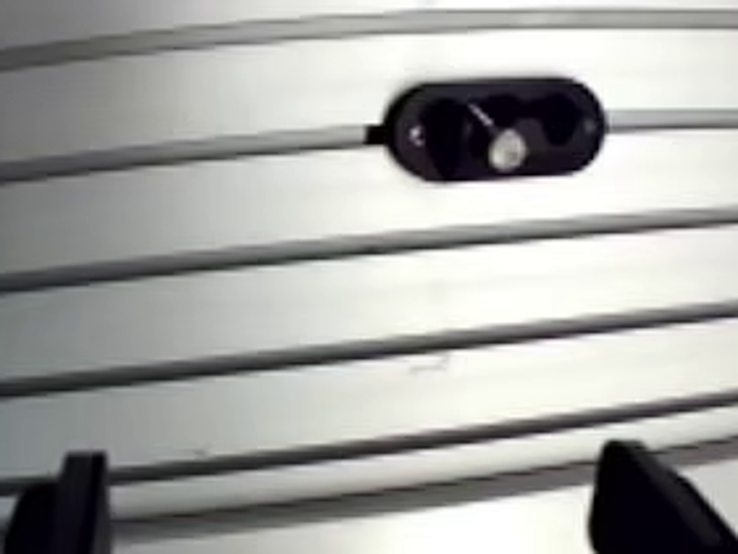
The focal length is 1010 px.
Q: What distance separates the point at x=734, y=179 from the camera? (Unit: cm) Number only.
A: 49.9
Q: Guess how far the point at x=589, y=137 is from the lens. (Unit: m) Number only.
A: 0.460
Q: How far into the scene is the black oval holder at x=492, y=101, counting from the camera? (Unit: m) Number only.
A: 0.450
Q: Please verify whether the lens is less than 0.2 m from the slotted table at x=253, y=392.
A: Nope.
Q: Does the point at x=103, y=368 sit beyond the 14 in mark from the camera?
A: Yep.
